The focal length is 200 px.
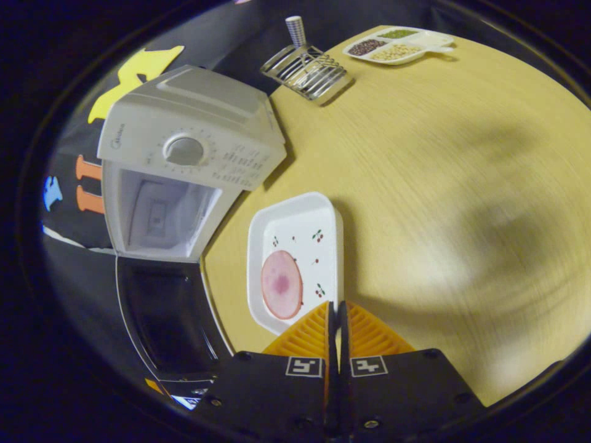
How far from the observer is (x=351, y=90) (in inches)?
7.75

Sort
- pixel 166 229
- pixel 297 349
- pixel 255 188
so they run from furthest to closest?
pixel 166 229 → pixel 255 188 → pixel 297 349

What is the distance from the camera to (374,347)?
7.4cm

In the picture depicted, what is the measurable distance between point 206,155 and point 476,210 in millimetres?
255

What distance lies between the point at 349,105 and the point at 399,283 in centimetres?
22.6

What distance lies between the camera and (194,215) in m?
0.38

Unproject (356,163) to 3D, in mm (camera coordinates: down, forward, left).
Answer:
(-64, 176, -57)

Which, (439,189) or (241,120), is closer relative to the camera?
(439,189)

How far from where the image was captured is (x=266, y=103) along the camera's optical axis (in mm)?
311

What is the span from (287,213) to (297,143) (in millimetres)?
116

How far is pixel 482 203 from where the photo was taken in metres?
0.09

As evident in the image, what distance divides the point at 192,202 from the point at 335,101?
332mm

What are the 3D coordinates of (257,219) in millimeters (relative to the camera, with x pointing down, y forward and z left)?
(-2, 247, 49)

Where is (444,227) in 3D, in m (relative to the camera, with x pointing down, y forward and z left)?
(0.004, 0.110, -0.103)

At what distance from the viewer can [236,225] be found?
0.34 meters

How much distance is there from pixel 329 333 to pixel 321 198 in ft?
0.39

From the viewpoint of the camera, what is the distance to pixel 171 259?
0.40 metres

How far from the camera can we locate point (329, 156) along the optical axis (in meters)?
0.20

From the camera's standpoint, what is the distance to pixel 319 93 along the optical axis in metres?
0.20

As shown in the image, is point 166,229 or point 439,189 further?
point 166,229

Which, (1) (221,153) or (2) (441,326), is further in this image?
(1) (221,153)

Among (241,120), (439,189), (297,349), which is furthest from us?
(241,120)
